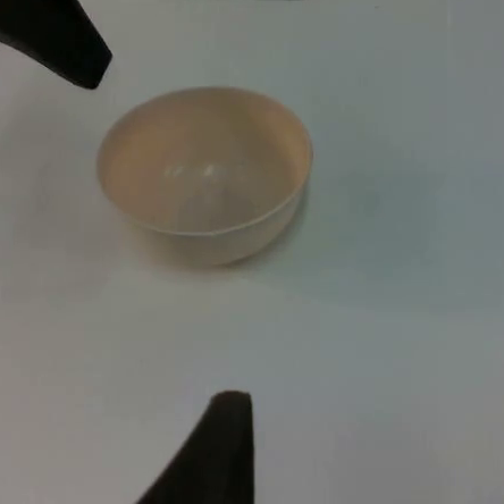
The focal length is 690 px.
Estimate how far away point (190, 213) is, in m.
0.526
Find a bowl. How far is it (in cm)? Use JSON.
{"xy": [207, 166], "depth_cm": 54.3}
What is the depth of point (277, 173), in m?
0.521
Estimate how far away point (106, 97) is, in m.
0.619
